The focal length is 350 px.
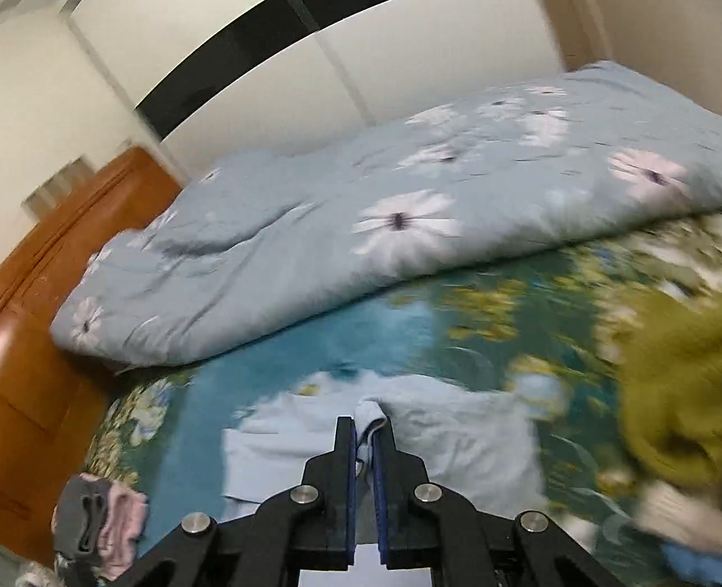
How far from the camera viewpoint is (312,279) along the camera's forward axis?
0.624 m

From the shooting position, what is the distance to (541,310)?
1.348 feet

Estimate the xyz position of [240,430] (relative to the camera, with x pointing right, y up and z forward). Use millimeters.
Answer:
(-204, -226, 521)

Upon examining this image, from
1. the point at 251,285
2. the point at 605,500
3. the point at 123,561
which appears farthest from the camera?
the point at 251,285

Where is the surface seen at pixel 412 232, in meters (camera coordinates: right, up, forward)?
(0.082, 0.098, 0.546)

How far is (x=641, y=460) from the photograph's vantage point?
0.658 feet

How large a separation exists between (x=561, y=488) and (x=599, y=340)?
182 millimetres

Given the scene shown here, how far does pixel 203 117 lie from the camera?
151.5 centimetres

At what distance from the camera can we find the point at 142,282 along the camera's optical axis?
2.764ft

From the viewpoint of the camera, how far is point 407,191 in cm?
64.6

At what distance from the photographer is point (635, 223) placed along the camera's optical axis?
39.9 cm

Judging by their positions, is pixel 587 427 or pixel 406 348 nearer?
pixel 587 427

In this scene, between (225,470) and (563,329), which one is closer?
(563,329)

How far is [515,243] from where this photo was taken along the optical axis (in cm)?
48.2

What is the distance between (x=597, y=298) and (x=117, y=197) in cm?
161.7

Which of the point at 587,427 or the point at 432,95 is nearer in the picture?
the point at 587,427

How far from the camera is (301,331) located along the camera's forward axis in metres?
0.632

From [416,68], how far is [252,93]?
2.546 feet

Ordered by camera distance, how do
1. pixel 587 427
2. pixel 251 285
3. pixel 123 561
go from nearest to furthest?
pixel 587 427, pixel 123 561, pixel 251 285

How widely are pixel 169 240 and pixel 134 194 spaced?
0.593 m

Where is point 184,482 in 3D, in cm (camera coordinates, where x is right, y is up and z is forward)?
(-32.2, -33.0, 49.6)

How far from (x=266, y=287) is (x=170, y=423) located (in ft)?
1.219

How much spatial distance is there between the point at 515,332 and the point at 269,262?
0.538 m
